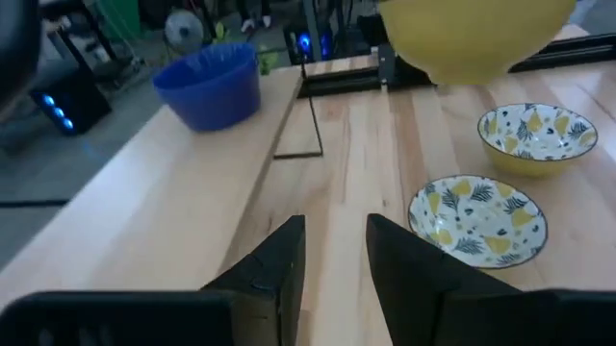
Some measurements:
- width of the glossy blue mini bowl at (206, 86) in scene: 10.3cm
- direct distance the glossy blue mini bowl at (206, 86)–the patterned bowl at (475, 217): 32.2cm
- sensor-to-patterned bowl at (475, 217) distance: 34.9cm
